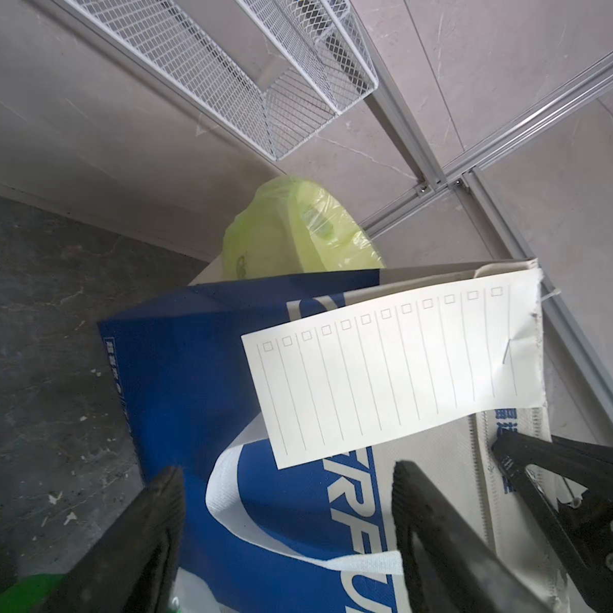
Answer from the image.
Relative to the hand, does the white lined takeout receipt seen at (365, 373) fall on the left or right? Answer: right
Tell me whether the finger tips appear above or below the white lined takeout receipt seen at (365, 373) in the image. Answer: below
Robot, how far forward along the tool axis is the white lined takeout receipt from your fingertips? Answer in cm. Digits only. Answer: 6.8
